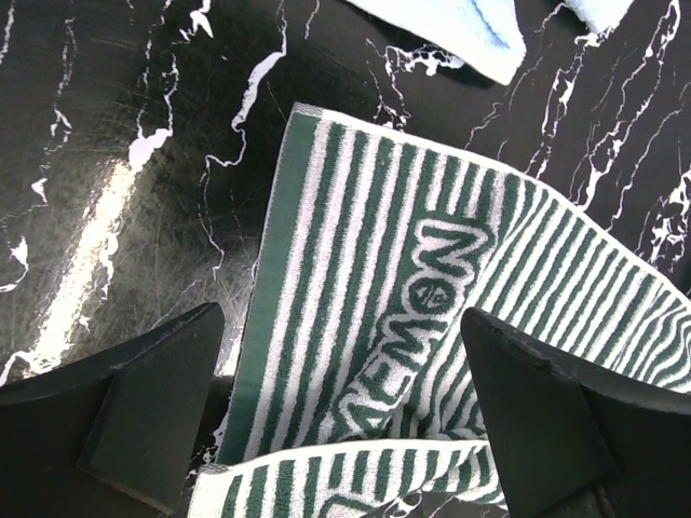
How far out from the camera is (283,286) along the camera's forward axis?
25.7 centimetres

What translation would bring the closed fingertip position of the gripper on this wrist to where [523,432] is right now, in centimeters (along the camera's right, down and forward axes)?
(4.5, 2.2, -4.8)

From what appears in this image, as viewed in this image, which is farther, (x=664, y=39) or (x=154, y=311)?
(x=664, y=39)

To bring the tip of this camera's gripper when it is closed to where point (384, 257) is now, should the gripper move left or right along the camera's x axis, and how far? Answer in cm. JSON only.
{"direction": "right", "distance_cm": 2.6}

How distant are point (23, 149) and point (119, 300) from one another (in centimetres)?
8.6

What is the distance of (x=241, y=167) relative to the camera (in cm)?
23.3

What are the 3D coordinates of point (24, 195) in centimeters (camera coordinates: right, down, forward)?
(-15.7, -3.3, 20.3)

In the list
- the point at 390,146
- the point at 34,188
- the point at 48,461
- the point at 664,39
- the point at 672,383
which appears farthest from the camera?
the point at 672,383

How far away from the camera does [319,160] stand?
0.24 m

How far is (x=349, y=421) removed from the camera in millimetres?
257

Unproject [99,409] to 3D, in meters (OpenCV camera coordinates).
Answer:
(-0.044, 0.026, 0.075)

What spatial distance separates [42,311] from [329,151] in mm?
176

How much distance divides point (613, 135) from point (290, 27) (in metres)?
0.25

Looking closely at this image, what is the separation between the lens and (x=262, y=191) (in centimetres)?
24.0

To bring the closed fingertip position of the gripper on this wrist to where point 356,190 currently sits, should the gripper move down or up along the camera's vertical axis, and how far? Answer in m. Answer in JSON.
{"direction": "up", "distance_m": 0.064}

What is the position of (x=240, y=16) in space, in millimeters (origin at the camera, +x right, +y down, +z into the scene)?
(-55, -127, 215)

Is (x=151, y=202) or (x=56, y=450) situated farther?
(x=151, y=202)

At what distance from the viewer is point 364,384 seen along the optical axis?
0.26m

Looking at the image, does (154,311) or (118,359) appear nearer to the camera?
(118,359)

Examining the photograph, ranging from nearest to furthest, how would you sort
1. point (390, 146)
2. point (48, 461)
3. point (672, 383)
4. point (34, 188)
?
point (48, 461)
point (34, 188)
point (390, 146)
point (672, 383)

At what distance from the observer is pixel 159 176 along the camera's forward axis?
220 mm

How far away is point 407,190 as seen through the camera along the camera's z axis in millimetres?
268

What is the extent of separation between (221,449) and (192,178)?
170 mm

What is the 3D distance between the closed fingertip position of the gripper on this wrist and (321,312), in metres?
0.12

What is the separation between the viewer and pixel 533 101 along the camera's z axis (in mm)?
285

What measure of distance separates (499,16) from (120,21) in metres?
0.21

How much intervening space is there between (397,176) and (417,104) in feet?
0.15
